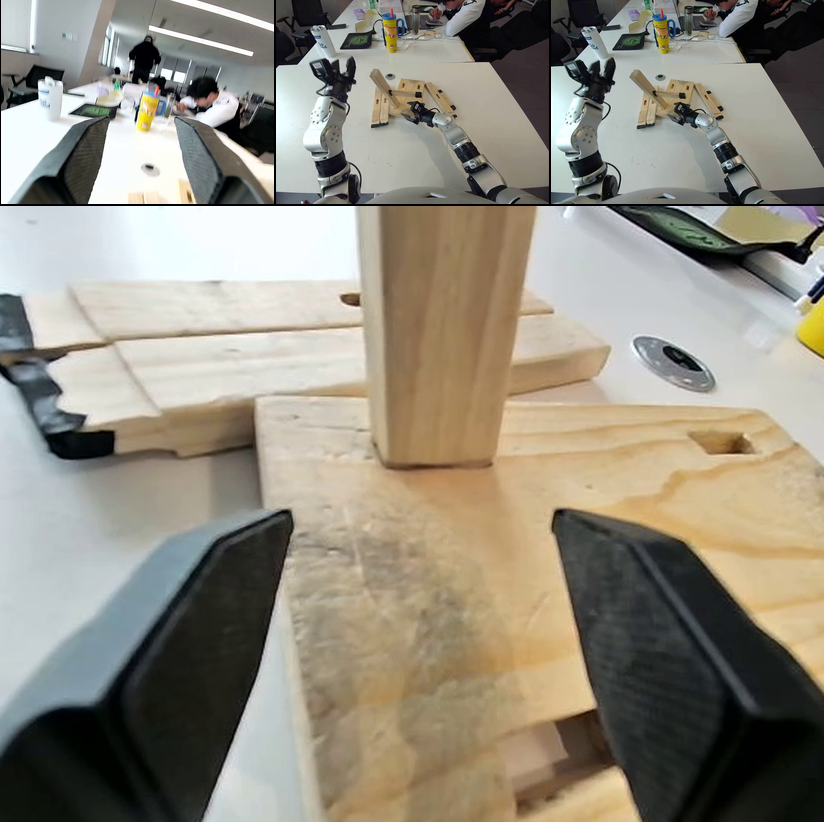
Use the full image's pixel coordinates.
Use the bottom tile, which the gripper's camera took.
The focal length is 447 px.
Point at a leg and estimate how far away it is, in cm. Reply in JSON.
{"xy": [449, 294], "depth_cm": 10.2}
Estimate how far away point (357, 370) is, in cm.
15.9
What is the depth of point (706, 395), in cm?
27.9
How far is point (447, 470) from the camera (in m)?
0.13
